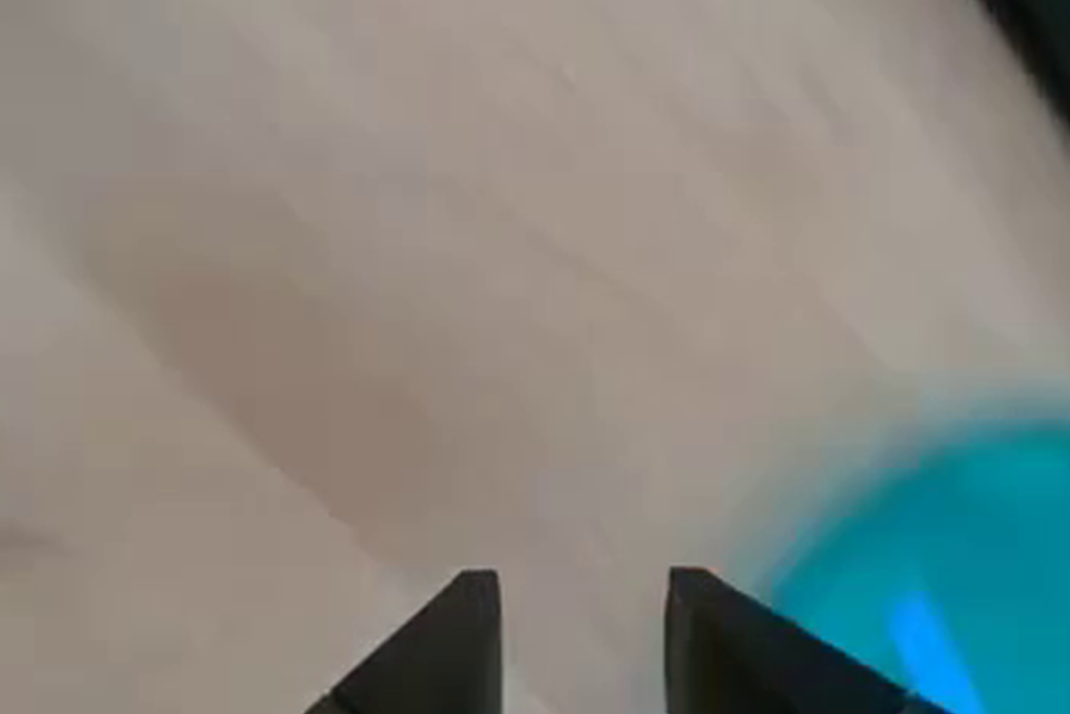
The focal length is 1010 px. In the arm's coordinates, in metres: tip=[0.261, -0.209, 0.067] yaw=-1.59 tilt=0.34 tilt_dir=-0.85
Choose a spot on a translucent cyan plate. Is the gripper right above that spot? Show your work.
Translucent cyan plate: at (1046, 570)
Where the gripper would land: (433, 486)
Offset right in the image ≈ 0.142 m
Offset up in the image ≈ -0.026 m
Image right, in the arm's axes = (cos(yaw), sin(yaw)) = (cos(-1.59), sin(-1.59)) = (-0.019, -1.000)
Image up, in the arm's axes = (-sin(yaw), cos(yaw)) = (1.000, -0.019)
Move = offset right × image right + offset up × image up = 0.142 × (-0.019, -1.000) + (-0.026) × (1.000, -0.019) = (-0.029, -0.142) m
Target = tip + move = (0.261, -0.209) + (-0.029, -0.142) = (0.232, -0.351) m
Distance to move = √((-0.029)² + (-0.142)²) = 0.145 m
Lined up (within 0.02 m)? 0.145 ≥ 0.02, so no
